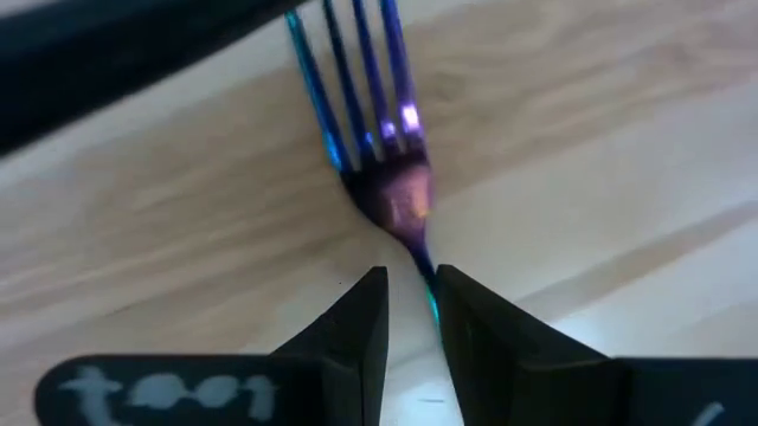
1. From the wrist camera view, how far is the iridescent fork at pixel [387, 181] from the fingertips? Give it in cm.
3.1 cm.
